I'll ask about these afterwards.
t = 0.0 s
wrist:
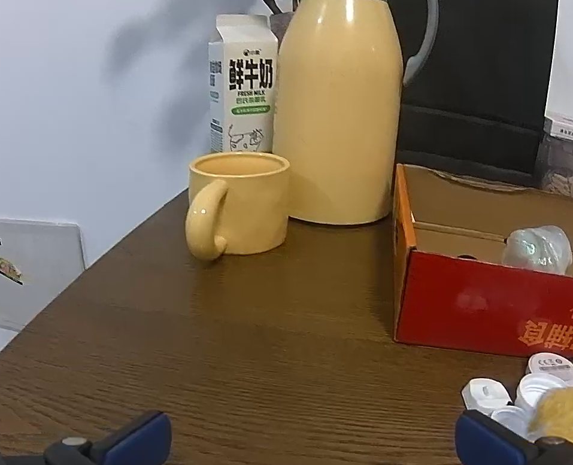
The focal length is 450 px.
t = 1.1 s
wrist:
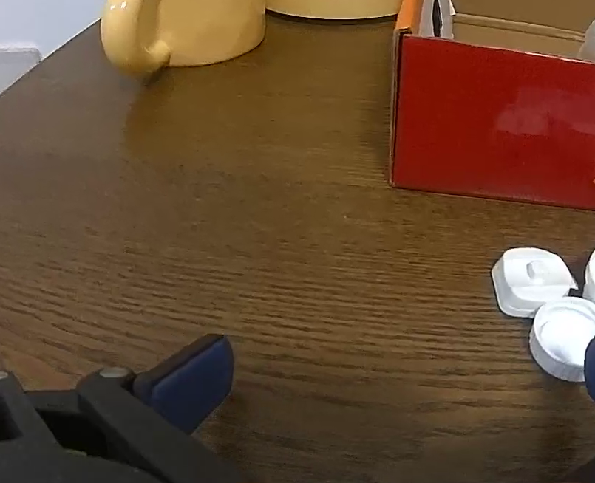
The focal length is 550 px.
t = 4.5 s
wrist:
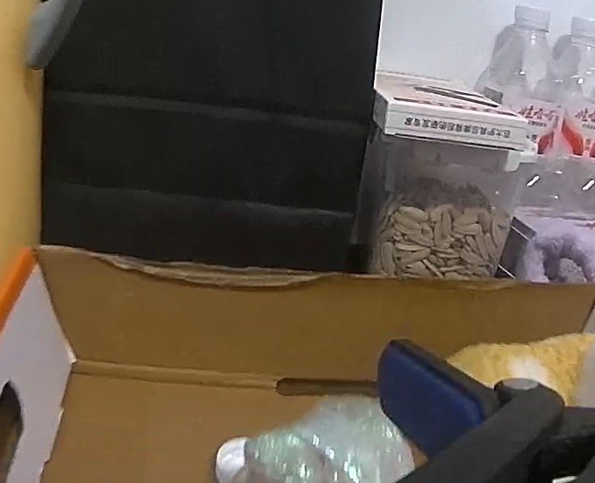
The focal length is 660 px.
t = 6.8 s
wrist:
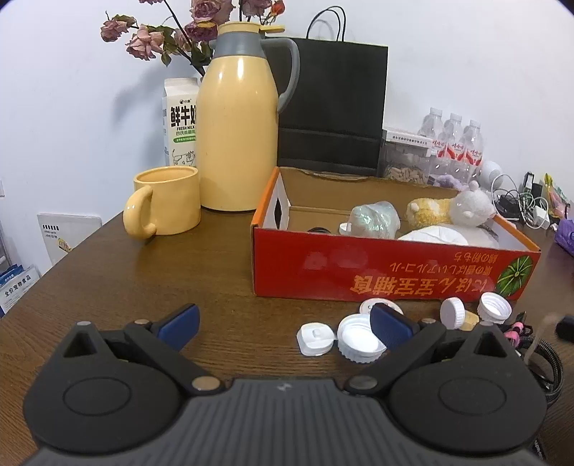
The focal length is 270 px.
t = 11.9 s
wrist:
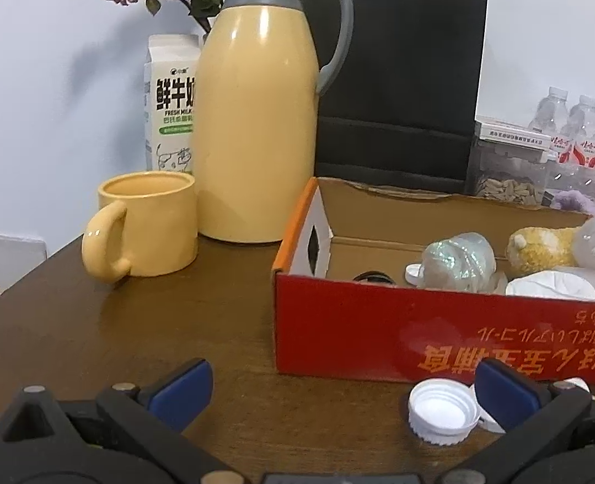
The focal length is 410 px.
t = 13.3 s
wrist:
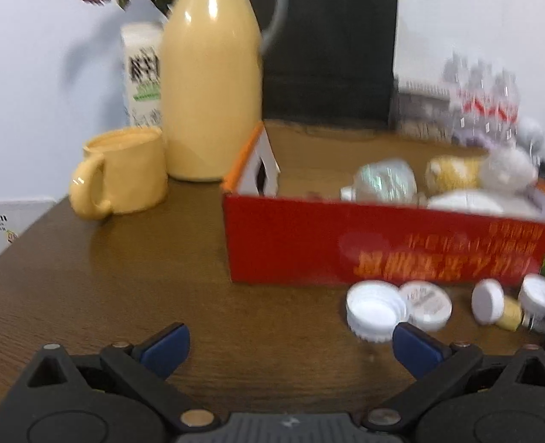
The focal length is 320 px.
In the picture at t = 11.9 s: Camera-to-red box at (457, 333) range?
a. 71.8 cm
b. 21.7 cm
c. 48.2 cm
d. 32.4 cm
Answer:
b
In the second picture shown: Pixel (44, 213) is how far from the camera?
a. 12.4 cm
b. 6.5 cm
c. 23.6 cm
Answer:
c
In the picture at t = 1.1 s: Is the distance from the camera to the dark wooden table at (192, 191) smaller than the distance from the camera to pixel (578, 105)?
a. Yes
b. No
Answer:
b
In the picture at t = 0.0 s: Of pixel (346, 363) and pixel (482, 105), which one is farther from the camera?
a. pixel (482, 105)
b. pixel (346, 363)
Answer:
a
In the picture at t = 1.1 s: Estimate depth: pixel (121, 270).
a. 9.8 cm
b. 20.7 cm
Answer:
b
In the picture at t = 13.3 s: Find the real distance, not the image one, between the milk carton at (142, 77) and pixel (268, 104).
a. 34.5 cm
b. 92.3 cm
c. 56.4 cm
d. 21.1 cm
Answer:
d
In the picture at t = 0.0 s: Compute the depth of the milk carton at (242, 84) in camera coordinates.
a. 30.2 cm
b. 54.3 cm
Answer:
b
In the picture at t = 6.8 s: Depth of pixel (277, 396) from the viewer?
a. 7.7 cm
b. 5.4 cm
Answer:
b
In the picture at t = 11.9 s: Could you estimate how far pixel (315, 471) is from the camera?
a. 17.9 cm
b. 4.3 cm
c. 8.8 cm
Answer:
a
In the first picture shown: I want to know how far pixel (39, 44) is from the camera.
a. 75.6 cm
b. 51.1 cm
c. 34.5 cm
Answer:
a
